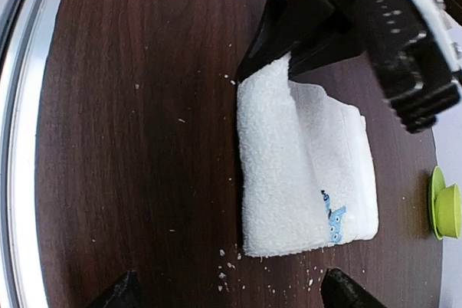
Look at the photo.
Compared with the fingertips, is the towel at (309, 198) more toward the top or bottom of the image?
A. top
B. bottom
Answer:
A.
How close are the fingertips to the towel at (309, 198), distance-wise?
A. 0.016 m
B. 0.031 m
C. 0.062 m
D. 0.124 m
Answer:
C.
